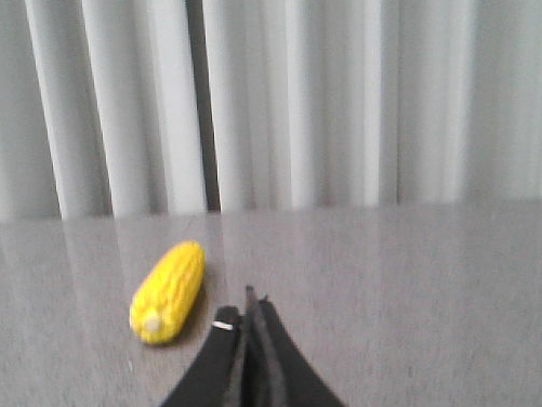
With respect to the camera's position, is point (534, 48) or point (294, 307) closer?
point (294, 307)

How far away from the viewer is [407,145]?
0.80 m

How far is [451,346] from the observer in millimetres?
443

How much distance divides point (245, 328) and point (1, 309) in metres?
0.53

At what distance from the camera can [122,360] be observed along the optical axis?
1.454ft

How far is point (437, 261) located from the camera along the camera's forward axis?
1.998 feet

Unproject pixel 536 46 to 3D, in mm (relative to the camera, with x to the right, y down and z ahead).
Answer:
(356, -213, 748)

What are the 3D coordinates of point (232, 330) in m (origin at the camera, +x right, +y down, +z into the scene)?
(-0.007, 0.024, 0.099)

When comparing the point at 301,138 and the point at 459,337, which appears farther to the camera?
the point at 301,138

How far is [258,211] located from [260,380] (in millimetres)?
741

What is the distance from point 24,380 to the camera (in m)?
0.42

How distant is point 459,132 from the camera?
781 mm

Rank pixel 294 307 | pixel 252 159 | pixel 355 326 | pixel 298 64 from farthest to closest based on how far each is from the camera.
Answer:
pixel 252 159 → pixel 298 64 → pixel 294 307 → pixel 355 326

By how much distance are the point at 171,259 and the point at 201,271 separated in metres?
0.04

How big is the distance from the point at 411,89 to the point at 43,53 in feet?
1.75

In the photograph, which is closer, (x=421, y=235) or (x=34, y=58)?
(x=421, y=235)

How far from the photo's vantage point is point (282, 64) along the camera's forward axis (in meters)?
0.76

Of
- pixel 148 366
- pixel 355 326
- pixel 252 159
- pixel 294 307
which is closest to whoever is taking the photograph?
pixel 148 366

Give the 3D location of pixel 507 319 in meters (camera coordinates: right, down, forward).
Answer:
(0.205, 0.101, 0.480)

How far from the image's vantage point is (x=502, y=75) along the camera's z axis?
0.76 meters

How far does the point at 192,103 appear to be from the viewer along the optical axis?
78.9cm

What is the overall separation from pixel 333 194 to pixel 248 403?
0.74m

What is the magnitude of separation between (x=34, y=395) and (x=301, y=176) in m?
0.50
